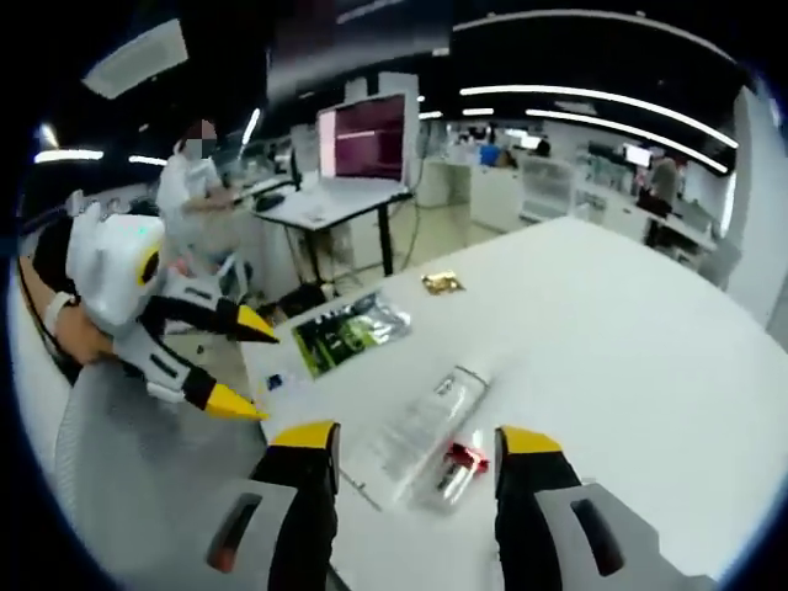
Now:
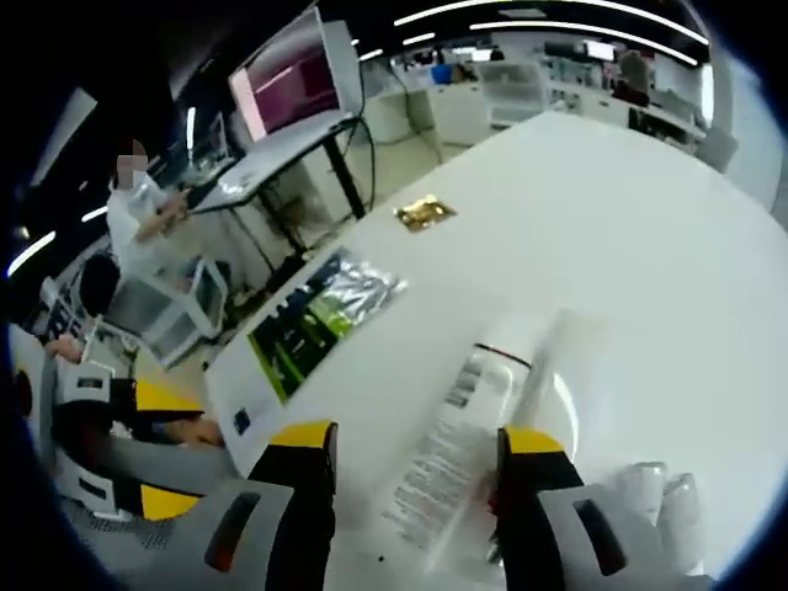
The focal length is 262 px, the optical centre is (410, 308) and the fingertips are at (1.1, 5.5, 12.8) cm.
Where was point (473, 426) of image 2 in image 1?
[444, 408]
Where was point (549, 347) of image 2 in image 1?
[501, 377]
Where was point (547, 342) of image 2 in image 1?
[501, 374]
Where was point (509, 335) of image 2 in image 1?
[477, 365]
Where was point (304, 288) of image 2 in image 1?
[345, 310]
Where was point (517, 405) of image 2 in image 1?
[473, 403]
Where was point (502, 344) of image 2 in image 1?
[472, 369]
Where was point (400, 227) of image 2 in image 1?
[423, 288]
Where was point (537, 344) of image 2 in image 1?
[494, 373]
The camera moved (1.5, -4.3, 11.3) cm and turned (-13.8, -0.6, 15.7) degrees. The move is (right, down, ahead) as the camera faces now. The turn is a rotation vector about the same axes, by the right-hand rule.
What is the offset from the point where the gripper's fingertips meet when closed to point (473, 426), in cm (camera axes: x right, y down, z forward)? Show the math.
In image 1: (444, 408)
Lens distortion: small
Corrected for the turn = (444, 408) rotated by (13.8, 0.6, -15.7) degrees = (461, 329)
Disparity in y = 329 − 426 = -97 px
Pixels from centre = 329 − 308 = 21 px
Depth = (focal length × move down − pixels from centre × move ahead) / disparity = (262 × (-4.3) − 21 × 11.3) / (-97) = (-1126.6 − 237.3) / (-97) = -1363.9 / (-97) = 14.1 cm
Right of the camera ≈ 3.7 cm
Down from the camera ≈ 7.0 cm
Offset = (right, down, depth) − fingertips = (3.7, 7.0, 14.1) − (1.1, 5.5, 12.8) = (2.6, 1.5, 1.3) cm
Between the fingers? maybe
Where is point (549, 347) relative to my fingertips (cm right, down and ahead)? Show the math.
In image 1: (501, 377)
Lens distortion: large, but it mostly cancels out here
Corrected for the turn = (501, 377) rotated by (13.8, 0.6, -15.7) degrees = (509, 286)
Disparity in y = 286 − 347 = -61 px
Pixels from centre = 286 − 308 = -22 px
Depth = (focal length × move down − pixels from centre × move ahead) / disparity = (262 × (-4.3) − (-22) × 11.3) / (-61) = (-1126.6 − (-248.6)) / (-61) = -878 / (-61) = 14.4 cm
Right of the camera ≈ 8.6 cm
Down from the camera ≈ 2.4 cm
Offset = (right, down, depth) − fingertips = (8.6, 2.4, 14.4) − (1.1, 5.5, 12.8) = (7.5, -3.1, 1.6) cm
Between the fingers? no
